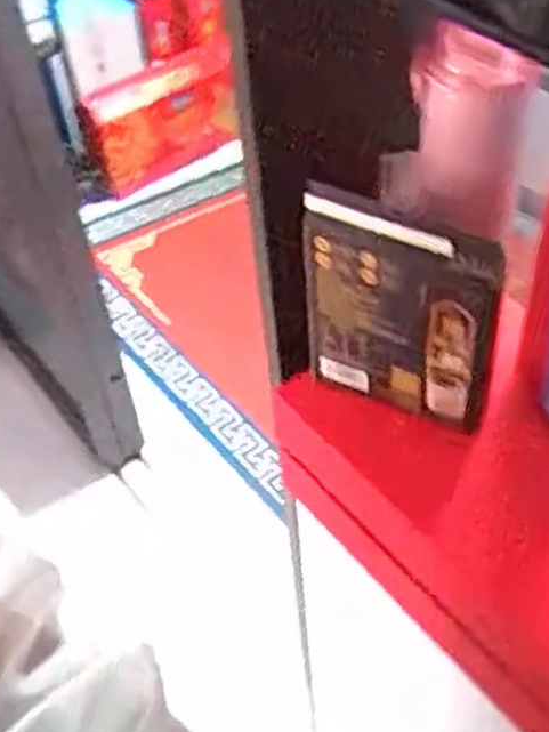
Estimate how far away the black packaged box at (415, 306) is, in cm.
54.7
